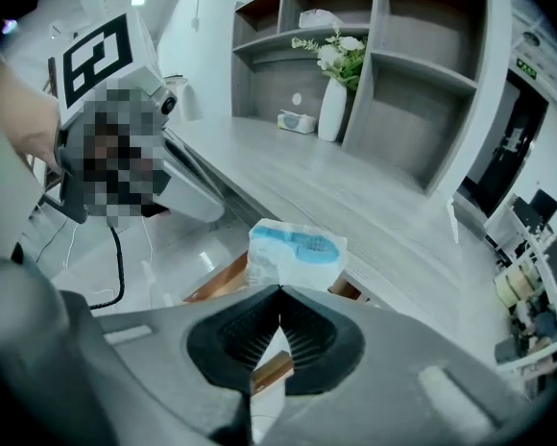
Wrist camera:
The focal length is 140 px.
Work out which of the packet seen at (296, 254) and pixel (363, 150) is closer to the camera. packet seen at (296, 254)
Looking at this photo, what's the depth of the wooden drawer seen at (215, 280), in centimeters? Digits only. 22.7
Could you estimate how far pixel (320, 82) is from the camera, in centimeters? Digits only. 37.4
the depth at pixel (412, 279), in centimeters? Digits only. 11.6
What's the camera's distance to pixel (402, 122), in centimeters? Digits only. 27.8
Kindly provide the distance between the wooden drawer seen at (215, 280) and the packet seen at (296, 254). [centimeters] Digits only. 17.0
